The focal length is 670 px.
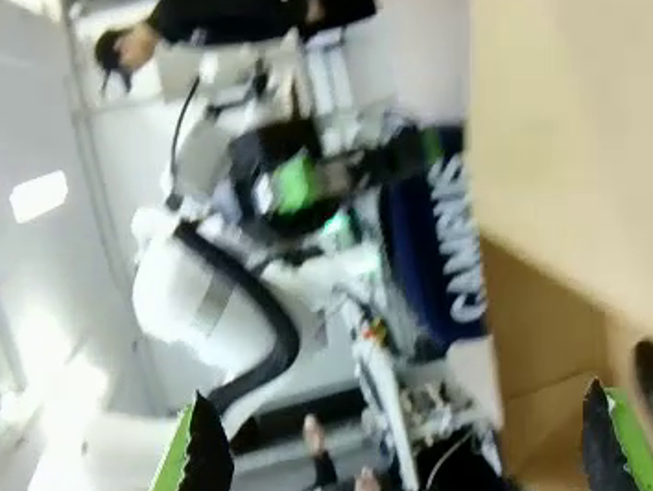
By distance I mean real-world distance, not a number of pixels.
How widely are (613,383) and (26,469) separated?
329.7 cm

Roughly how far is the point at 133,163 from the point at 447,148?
5482 mm

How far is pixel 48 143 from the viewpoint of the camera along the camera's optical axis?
4.618 meters

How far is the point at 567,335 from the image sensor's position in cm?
41.5

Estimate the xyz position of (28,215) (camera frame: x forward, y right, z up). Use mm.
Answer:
(3972, -1898, 173)

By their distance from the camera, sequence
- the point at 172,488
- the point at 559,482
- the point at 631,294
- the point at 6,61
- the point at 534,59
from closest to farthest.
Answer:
the point at 172,488, the point at 631,294, the point at 534,59, the point at 559,482, the point at 6,61

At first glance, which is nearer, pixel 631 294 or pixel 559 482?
pixel 631 294

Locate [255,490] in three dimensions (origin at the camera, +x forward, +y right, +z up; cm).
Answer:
(513.7, -59.5, -196.4)

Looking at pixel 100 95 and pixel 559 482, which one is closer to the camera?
pixel 559 482

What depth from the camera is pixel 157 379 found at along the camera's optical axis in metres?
5.777

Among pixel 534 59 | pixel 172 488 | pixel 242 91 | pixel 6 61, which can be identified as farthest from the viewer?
pixel 6 61

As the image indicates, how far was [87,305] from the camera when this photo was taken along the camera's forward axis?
15.441ft

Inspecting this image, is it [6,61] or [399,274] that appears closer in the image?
[399,274]

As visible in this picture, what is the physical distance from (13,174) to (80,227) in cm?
116.6

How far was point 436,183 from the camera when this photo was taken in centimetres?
57.5

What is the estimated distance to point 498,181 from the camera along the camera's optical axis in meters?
0.337

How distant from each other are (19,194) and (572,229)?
4.141 metres

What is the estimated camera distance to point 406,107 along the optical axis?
0.829 metres

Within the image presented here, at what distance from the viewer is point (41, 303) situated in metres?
3.851

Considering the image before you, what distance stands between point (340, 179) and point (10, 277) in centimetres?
352.4

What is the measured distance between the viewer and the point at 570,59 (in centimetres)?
25.2

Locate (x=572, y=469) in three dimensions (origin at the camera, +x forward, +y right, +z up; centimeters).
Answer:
(41.8, 16.5, -15.5)

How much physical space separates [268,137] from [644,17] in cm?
32.5
